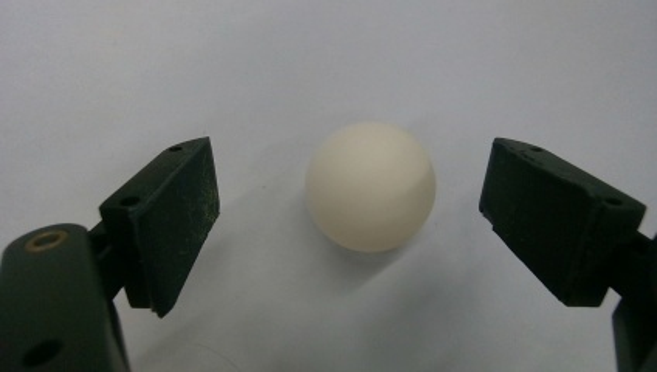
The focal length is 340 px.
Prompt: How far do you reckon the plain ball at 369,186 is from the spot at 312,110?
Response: 5.7 centimetres.

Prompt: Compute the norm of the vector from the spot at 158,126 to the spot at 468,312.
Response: 13.1 centimetres.

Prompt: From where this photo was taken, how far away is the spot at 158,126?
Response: 12.7 centimetres.

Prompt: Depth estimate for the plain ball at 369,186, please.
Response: 8.9 centimetres.

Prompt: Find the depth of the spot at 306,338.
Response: 10.7 centimetres.

